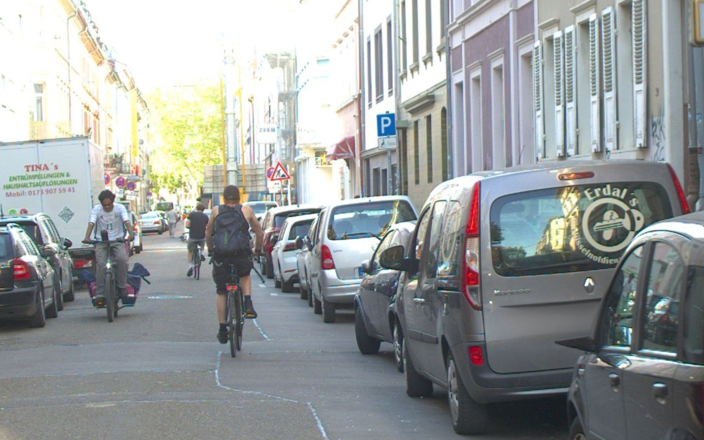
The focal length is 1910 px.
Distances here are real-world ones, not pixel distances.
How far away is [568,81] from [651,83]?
5.36 meters

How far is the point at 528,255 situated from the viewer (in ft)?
40.6

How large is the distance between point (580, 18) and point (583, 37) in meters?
0.40

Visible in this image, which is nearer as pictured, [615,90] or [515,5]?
[615,90]

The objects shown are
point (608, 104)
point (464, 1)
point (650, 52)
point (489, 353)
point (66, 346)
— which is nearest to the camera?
point (489, 353)

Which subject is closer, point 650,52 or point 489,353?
point 489,353

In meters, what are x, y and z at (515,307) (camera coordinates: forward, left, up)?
(12.40, -1.06, -0.56)

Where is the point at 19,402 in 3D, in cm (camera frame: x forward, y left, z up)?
(1523, 266, -145)

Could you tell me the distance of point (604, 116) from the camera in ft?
88.7

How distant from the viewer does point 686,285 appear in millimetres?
7302

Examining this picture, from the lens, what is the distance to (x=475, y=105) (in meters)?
40.3

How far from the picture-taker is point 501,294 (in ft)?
40.7

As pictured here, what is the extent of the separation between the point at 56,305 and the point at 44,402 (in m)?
10.9

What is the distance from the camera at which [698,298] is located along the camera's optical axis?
7.13 meters

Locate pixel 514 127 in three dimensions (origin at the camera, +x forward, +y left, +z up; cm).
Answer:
(3478, -295, 166)

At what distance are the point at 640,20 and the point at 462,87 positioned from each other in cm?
1766

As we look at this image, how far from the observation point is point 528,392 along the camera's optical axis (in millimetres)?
12312

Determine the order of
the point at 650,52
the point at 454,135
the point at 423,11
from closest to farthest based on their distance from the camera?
the point at 650,52 → the point at 454,135 → the point at 423,11

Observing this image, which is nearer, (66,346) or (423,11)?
(66,346)

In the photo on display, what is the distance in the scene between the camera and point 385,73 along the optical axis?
199 ft

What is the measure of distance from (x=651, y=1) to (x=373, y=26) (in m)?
41.1

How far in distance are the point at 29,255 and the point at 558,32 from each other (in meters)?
9.50

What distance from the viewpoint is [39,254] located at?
2552 centimetres
